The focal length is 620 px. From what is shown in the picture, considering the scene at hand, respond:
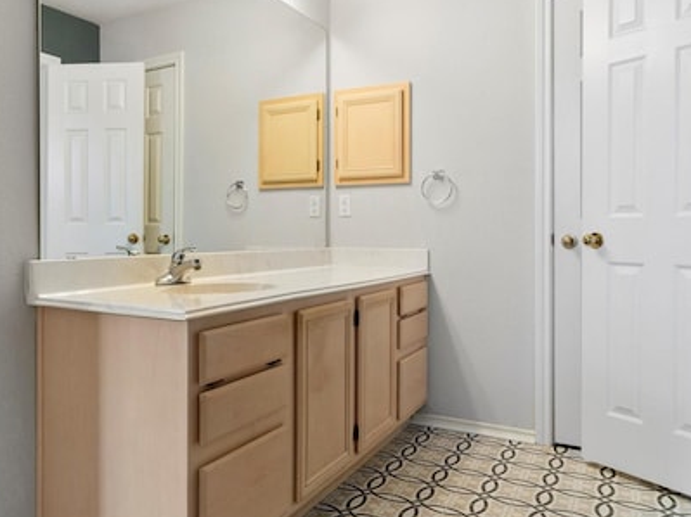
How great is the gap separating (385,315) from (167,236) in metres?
0.88

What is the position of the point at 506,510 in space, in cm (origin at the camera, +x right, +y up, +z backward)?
(51, -81, -208)

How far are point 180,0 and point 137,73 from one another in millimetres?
357

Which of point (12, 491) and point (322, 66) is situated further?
point (322, 66)

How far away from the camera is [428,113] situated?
286cm

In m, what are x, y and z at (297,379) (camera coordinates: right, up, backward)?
(-0.14, -0.34, -1.72)

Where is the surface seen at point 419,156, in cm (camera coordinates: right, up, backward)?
(34, 48, -289)

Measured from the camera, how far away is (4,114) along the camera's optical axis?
1.44 m

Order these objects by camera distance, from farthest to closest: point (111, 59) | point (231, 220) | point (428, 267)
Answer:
1. point (428, 267)
2. point (231, 220)
3. point (111, 59)

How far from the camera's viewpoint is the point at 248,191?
2.47 meters

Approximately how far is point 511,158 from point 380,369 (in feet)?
3.61

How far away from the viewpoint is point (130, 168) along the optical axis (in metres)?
1.87

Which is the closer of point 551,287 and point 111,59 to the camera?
point 111,59

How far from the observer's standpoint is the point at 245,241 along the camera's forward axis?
2423 mm

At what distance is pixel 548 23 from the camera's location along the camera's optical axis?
262cm

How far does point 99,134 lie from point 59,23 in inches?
12.6

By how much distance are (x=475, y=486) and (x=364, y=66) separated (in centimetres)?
192

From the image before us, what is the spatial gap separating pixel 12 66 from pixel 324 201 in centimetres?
172

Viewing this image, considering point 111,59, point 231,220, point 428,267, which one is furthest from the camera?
point 428,267

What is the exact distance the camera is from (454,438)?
280 cm

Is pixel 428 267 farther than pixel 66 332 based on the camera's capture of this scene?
Yes

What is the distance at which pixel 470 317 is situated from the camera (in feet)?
9.34

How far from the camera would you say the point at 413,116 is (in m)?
2.89
